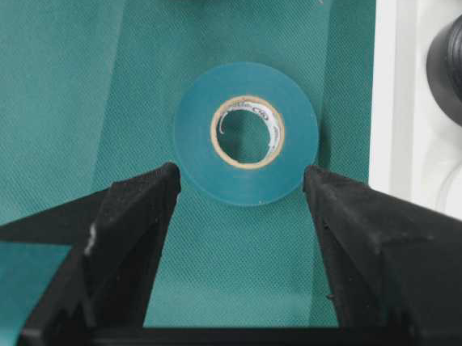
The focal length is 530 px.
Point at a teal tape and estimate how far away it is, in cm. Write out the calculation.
Position in the image: (235, 184)
Edge pixels: (210, 194), (281, 72)
Size in the image = sqrt((281 - 210)^2 + (194 - 72)^2) = 141 px
True size ≈ 7.1 cm
Depth = focal length * true size / size in the image = 530 * 7.1 / 141 = 26.7 cm
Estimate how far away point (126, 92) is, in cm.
26.5
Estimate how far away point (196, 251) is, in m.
0.26
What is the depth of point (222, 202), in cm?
26.7
